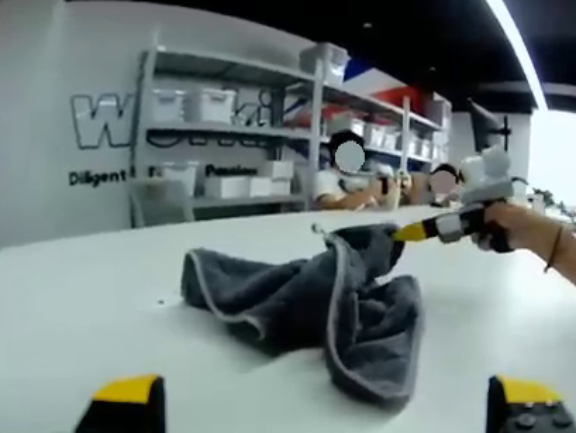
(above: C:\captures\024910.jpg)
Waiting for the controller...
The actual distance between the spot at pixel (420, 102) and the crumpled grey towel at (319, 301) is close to 560.0 cm.
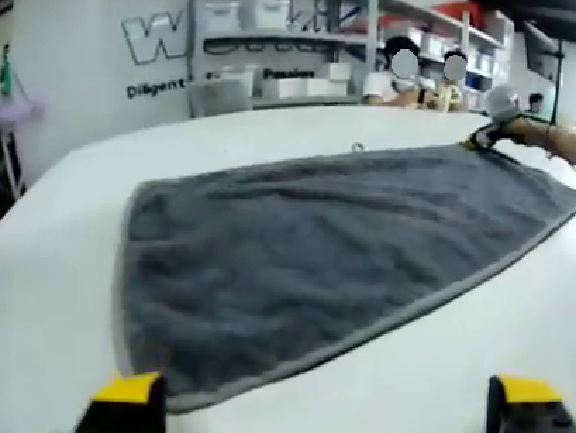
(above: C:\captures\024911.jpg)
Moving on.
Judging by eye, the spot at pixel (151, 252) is 21.9 cm from the camera.
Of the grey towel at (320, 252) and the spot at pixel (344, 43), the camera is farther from the spot at pixel (344, 43).
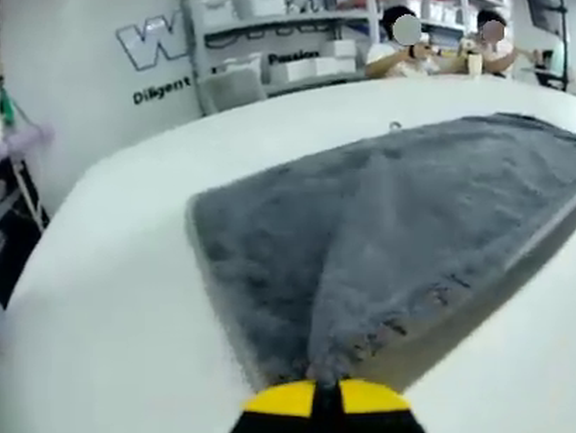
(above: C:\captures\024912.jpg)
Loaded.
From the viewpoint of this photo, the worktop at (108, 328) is 20.4 cm away.
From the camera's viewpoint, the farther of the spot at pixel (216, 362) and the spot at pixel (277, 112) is the spot at pixel (277, 112).
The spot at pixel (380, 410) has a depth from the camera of 7.4 cm.
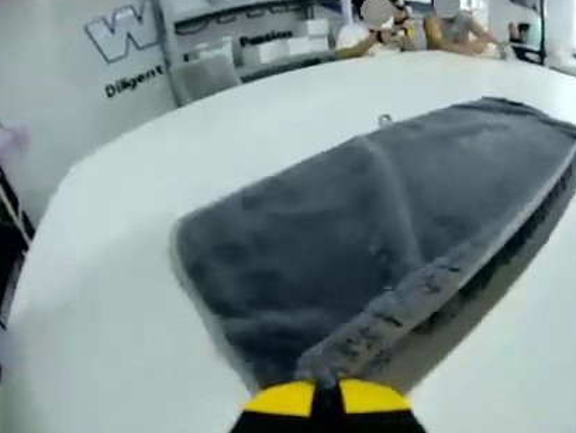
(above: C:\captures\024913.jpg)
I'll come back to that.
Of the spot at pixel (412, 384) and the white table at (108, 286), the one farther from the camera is the white table at (108, 286).
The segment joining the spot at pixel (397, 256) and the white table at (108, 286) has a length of 28.5 cm.
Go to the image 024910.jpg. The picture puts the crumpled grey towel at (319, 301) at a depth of 27.4 cm.
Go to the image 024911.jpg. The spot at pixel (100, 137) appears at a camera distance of 210.7 cm.
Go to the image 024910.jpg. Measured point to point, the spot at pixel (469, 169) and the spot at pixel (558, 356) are 27.5 cm apart.
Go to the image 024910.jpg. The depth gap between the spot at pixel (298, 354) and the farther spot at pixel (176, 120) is 165.7 cm.
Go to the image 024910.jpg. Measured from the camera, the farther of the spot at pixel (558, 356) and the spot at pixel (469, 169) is the spot at pixel (469, 169).
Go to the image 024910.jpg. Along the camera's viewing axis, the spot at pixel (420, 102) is 482.7 cm out.
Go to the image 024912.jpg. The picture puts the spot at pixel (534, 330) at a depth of 12.0 cm.
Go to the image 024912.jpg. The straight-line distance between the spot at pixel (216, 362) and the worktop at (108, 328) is 11.7 cm.
